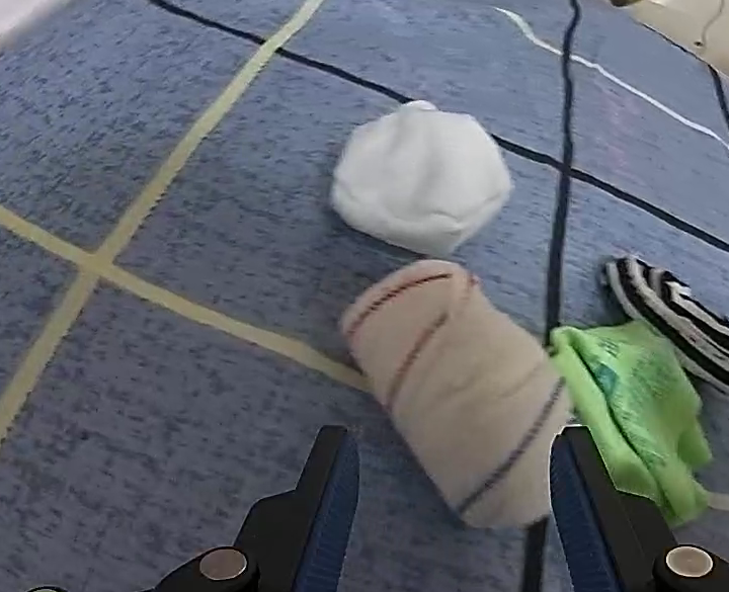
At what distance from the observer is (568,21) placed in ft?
1.44

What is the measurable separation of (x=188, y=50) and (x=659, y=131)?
309mm

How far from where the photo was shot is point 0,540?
136 millimetres

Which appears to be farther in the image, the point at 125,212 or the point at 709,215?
the point at 709,215

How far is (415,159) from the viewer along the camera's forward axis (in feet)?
0.67

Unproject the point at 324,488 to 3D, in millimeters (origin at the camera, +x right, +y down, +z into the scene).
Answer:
(-7, 32, 99)

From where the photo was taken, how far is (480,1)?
16.30 inches

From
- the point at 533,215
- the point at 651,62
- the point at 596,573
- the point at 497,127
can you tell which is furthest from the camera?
the point at 651,62

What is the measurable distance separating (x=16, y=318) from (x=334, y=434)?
0.12m

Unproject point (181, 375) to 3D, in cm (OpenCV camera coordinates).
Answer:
(-5.6, 2.4, 18.2)

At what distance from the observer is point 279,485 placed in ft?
0.56

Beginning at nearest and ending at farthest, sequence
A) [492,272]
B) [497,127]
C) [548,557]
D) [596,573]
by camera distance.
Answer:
[596,573], [548,557], [492,272], [497,127]

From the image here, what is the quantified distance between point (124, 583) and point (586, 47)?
1.478 ft

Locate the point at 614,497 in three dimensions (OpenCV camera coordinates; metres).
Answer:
(0.039, 0.032, 0.089)

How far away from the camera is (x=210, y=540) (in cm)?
15.6

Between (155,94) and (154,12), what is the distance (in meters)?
0.07

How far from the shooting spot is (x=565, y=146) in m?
0.32

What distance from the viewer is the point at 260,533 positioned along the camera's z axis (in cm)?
8.8

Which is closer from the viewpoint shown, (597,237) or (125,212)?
(125,212)

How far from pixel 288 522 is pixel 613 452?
5.33 inches

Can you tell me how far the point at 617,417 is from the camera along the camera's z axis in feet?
0.63

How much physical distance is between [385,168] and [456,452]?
0.322 ft

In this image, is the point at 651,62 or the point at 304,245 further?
the point at 651,62
